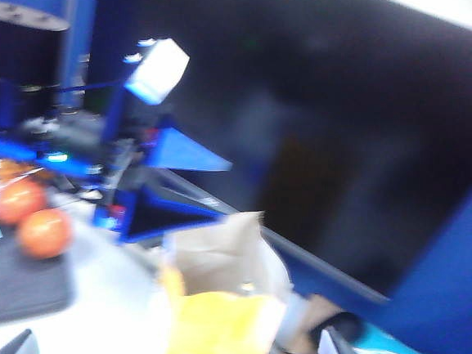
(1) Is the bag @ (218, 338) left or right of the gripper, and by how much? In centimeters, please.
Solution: 0.9 cm right, more or less.
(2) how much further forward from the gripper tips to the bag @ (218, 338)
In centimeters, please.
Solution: About 15.5 cm along the axis.
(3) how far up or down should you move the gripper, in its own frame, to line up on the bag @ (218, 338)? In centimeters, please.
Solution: About 21.0 cm down.
